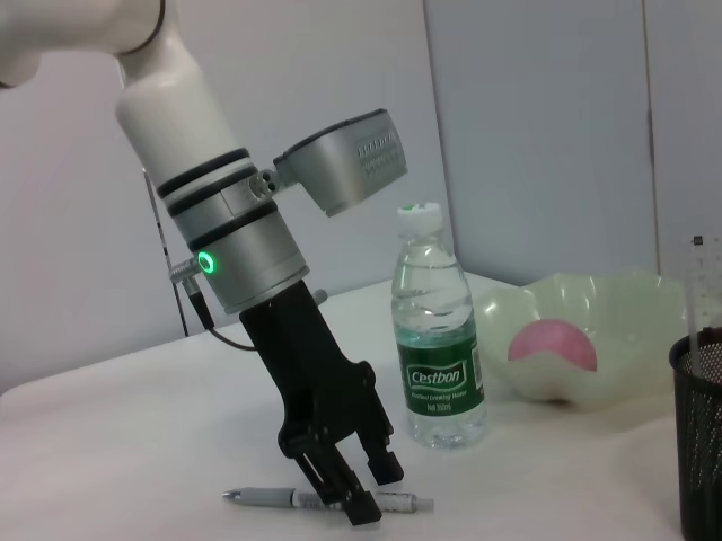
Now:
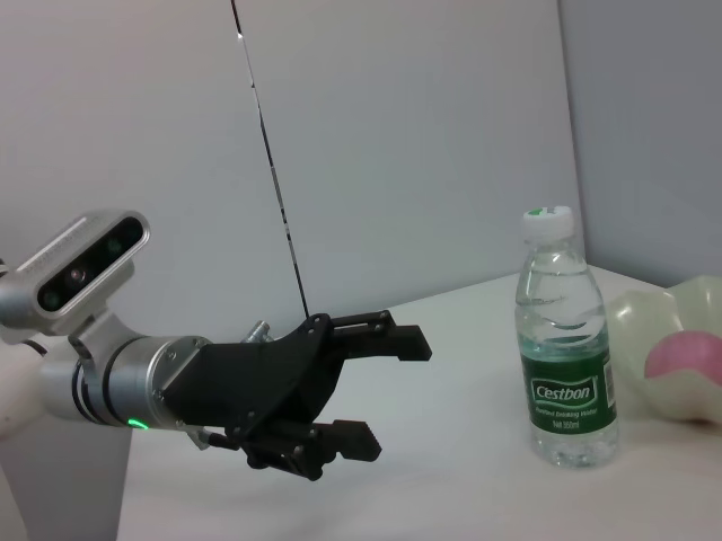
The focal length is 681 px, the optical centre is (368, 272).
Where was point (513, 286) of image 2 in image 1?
[390, 290]
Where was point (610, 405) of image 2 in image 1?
[478, 387]
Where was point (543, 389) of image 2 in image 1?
[417, 374]
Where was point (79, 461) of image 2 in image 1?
out of view
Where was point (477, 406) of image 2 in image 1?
hidden
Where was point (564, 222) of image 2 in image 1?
[434, 216]
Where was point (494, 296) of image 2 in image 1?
[372, 300]
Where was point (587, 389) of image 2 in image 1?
[457, 372]
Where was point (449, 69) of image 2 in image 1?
[325, 79]
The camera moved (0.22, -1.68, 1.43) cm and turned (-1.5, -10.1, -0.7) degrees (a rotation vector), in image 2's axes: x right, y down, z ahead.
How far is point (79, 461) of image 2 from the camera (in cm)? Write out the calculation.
Same point in image 1: out of view, so can't triangulate
Depth by eye ≈ 86.5 cm
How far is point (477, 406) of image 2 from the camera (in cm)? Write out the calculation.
Same point in image 1: hidden, so can't triangulate
Depth by eye ≈ 59.1 cm
